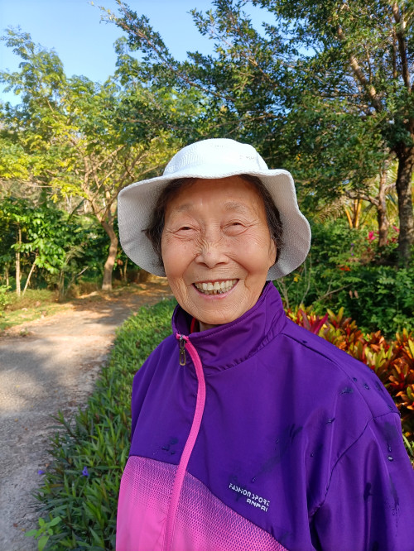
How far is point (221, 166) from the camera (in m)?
0.535
